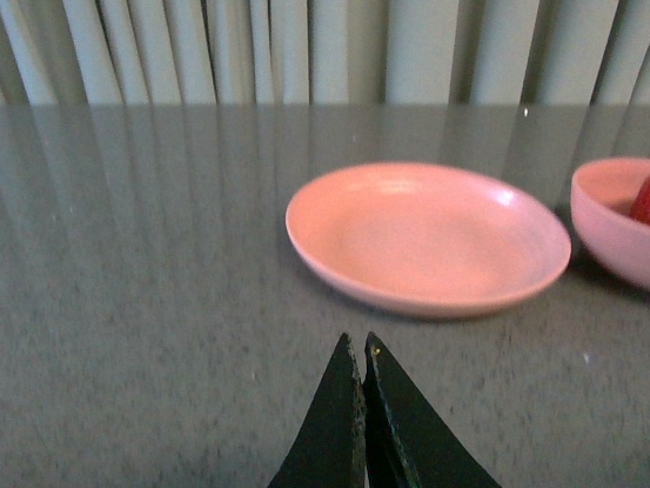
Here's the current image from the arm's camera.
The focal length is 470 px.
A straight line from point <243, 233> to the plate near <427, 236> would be 6 in long.
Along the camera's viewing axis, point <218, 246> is 14 in out.
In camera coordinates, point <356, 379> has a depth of 3 in.
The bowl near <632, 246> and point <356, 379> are 10 in apart.
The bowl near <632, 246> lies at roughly 11 in from the camera.
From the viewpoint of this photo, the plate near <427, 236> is 14 in away.
